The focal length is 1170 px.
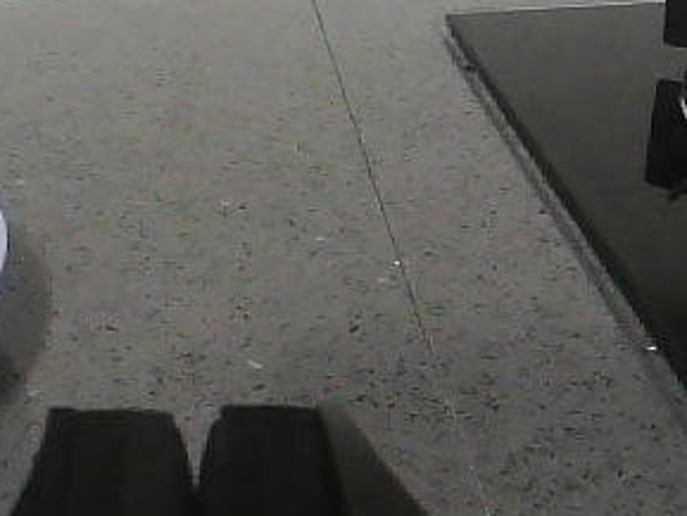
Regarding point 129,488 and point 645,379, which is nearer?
point 129,488

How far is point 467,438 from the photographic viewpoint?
0.967 ft

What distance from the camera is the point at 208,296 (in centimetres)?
35.2

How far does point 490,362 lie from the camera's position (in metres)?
0.324

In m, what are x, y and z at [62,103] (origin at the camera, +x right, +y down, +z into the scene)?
(-0.122, -0.067, 0.501)

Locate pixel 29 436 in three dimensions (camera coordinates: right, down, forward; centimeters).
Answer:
(-7.7, 4.5, 28.8)

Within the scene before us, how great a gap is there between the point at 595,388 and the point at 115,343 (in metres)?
0.128

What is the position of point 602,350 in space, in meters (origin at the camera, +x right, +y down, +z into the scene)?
(0.069, 0.025, 0.332)

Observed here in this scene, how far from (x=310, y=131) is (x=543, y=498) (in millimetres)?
228

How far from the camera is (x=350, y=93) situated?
1.677 feet

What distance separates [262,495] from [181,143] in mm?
372

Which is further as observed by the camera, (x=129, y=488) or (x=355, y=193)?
(x=355, y=193)

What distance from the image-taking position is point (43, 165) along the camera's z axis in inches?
17.32

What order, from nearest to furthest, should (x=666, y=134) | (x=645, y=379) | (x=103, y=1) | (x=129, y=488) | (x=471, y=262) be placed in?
(x=129, y=488), (x=645, y=379), (x=471, y=262), (x=666, y=134), (x=103, y=1)

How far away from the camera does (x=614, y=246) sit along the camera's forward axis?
37.6 cm

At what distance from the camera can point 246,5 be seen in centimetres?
62.7

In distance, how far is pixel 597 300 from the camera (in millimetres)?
355

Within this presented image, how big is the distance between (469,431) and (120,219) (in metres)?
0.156

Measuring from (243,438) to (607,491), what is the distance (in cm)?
19.4

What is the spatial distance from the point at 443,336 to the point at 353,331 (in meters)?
0.025

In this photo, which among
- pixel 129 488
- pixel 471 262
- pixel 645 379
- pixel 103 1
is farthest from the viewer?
pixel 103 1

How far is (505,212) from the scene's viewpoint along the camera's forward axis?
406 mm

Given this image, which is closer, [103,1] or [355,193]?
[355,193]
